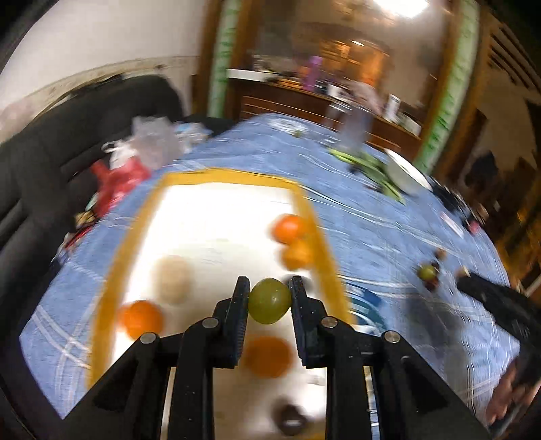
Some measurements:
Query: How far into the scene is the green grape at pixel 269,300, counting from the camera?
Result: 10.3 cm
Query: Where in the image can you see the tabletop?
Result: 389,237
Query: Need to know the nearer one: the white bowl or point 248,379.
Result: Point 248,379
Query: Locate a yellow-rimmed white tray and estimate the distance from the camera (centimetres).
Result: 216,176, 25.8 cm
